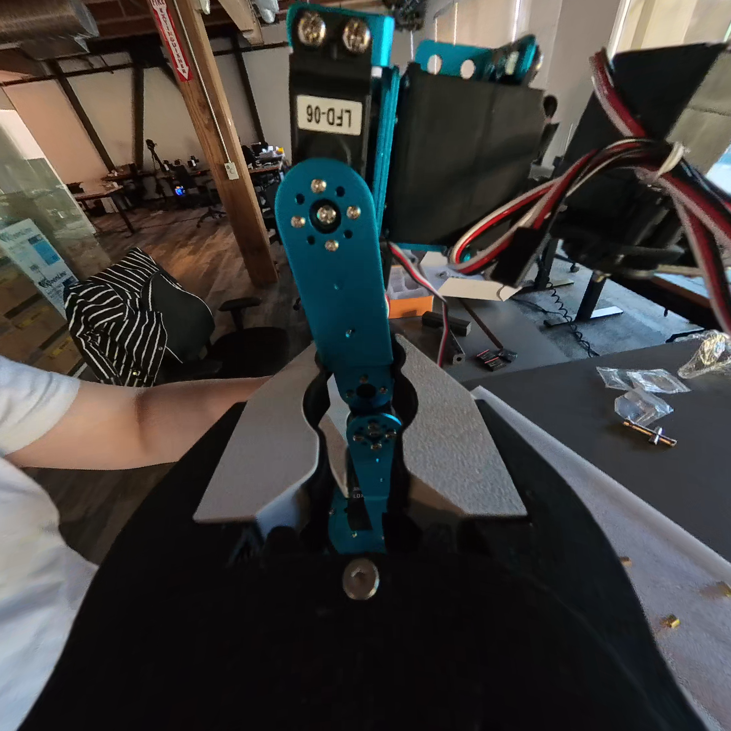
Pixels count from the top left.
1. I'd like the distance from the camera to the black servo located at (332,118).
approximately 7.8 cm
2. Which is further off, the striped garment located at (118,312) or pixel (33,237)?
pixel (33,237)
3. Compute the depth of pixel (241,720) in camera coordinates.
approximately 3.8 cm
4. Estimate how far from the lens pixel (312,351) is.
approximately 12.0 cm
5. Work out how far pixel (584,324) is from the camera's viewpoint.
approximately 219.8 cm
